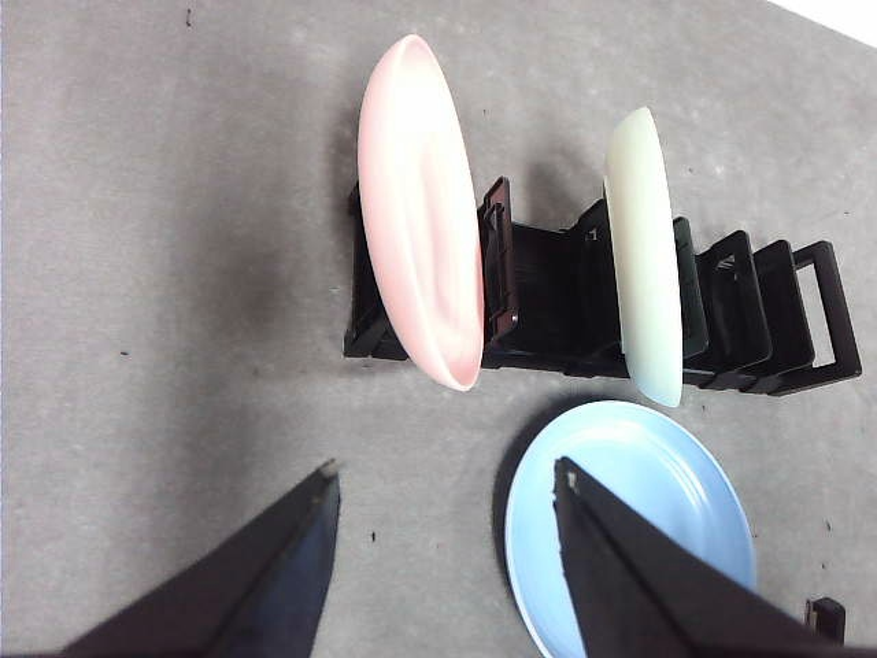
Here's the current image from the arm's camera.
### How far left or right should I steer the arm to line up with the rack located at (548,294)? Reply in plain English.
Maybe 75 mm right.

### 200 mm forward along the gripper axis — would that still leave it short of the rack located at (548,294)? Reply YES or NO.
YES

### Lateral offset direction of the blue plate located at (644,495) relative to the TCP: left or right? Reply in plain English.
Confirmed: right.

### How far forward of the tool tip is the blue plate located at (644,495), along the tool axis? Reply in plain English.
280 mm in the pointing direction.

### Teleop check: in the wrist view, should I jog up or down to line up with the blue plate located at (644,495), and how far? Reply in plain English.
It's 202 mm down.

